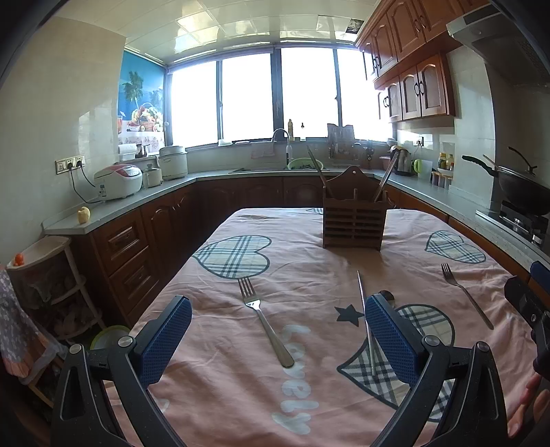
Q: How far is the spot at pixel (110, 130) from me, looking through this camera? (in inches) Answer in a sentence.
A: The z-distance from the camera to the spot at pixel (110, 130) is 47.1 inches.
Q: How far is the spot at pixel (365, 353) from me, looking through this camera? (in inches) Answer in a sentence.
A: The z-distance from the camera to the spot at pixel (365, 353) is 7.9 inches.
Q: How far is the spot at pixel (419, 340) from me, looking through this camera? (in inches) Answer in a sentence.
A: The z-distance from the camera to the spot at pixel (419, 340) is 2.5 inches.
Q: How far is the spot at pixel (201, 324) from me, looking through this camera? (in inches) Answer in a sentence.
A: The z-distance from the camera to the spot at pixel (201, 324) is 10.4 inches.
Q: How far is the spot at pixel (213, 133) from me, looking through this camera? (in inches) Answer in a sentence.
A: The z-distance from the camera to the spot at pixel (213, 133) is 75.2 inches.
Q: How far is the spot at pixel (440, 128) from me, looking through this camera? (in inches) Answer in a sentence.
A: The z-distance from the camera to the spot at pixel (440, 128) is 43.0 inches.
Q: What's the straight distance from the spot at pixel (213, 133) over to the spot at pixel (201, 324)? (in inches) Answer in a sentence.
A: The real-world distance between the spot at pixel (213, 133) and the spot at pixel (201, 324) is approximately 81.3 inches.
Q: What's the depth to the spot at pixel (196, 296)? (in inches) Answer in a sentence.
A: Looking through the camera, the spot at pixel (196, 296) is about 12.9 inches away.
